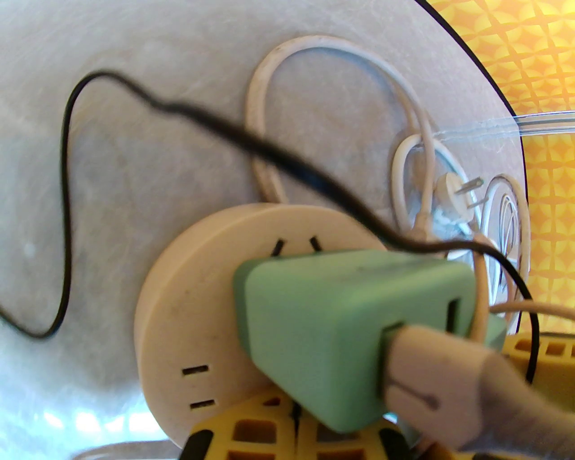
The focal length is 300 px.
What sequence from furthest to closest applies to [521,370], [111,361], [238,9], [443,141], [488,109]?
[488,109]
[443,141]
[238,9]
[111,361]
[521,370]

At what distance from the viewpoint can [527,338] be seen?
7.7 cm

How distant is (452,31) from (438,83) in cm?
14.8

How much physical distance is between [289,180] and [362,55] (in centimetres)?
9.6

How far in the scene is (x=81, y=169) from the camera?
0.263 ft

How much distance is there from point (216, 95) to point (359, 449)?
4.89 inches

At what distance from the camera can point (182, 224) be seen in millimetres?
102

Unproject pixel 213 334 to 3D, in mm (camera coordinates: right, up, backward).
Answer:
(-21, -26, -79)

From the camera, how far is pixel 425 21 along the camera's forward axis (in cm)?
20.9

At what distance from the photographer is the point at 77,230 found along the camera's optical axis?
0.081 m

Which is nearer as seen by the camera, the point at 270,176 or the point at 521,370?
the point at 521,370

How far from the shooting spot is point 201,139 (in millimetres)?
104

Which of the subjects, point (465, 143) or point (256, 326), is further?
point (465, 143)

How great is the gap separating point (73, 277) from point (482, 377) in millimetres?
109

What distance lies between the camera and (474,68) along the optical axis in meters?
0.276

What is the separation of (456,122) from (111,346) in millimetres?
293

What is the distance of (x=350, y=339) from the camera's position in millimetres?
44

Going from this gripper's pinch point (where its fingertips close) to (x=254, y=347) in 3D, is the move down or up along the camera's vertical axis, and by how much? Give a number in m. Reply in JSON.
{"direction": "up", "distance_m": 0.019}

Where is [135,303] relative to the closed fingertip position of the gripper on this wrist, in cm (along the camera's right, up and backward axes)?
(-4.7, 2.4, -0.1)

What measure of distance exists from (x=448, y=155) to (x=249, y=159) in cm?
16.6

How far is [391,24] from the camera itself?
6.84 inches

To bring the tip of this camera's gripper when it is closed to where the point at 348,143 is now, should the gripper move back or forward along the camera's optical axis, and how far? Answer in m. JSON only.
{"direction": "forward", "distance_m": 0.054}

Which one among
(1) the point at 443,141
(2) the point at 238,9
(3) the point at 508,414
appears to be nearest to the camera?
(3) the point at 508,414

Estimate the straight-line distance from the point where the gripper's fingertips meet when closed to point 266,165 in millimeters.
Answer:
81

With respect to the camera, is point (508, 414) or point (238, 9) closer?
point (508, 414)

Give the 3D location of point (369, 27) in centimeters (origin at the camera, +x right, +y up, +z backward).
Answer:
(5.6, 14.4, -15.8)

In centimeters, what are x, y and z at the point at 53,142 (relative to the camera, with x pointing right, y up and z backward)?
(-8.0, 3.3, -7.3)
